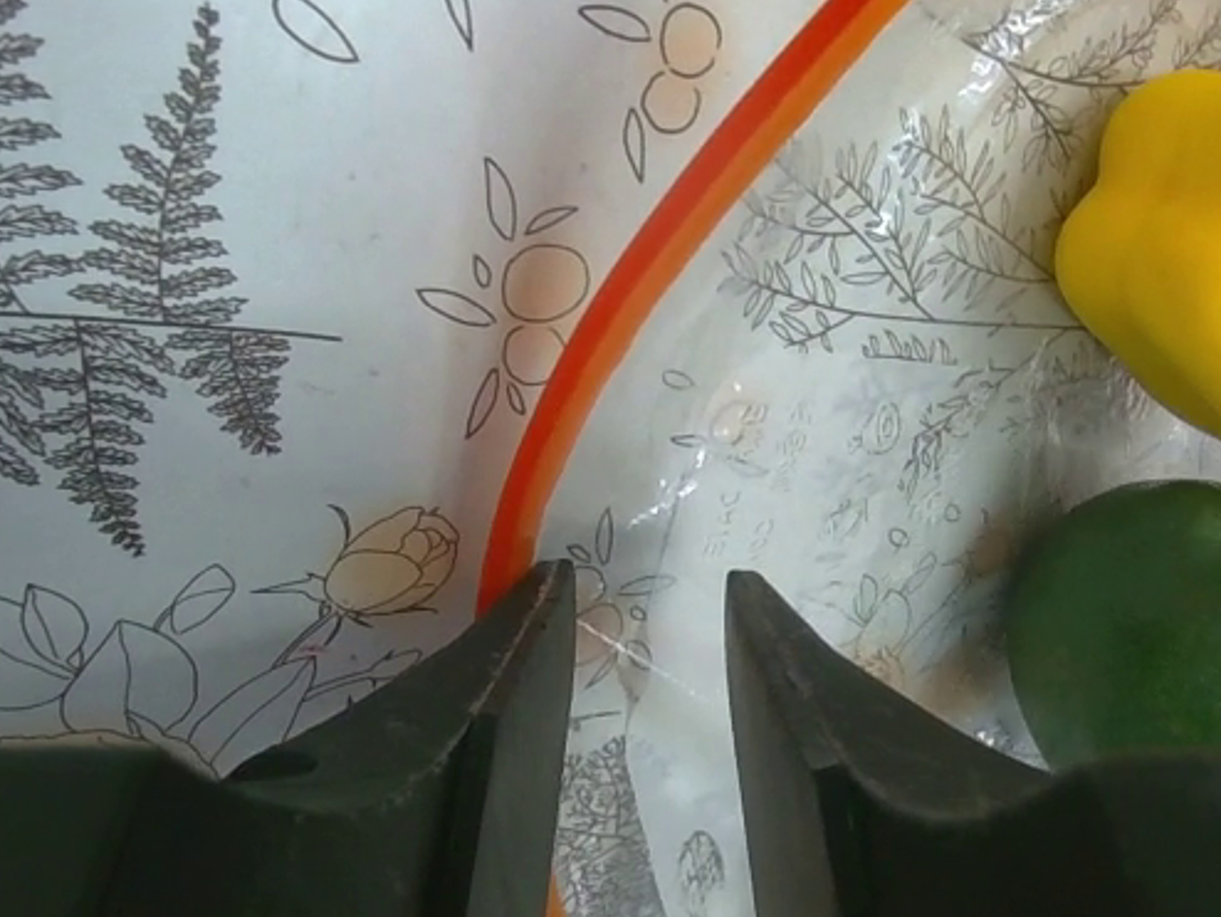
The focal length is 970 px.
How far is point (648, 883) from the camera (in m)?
0.199
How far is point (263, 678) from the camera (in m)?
0.131
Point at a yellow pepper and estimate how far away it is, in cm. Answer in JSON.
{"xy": [1182, 253], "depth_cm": 15.5}
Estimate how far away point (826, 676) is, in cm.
9.8
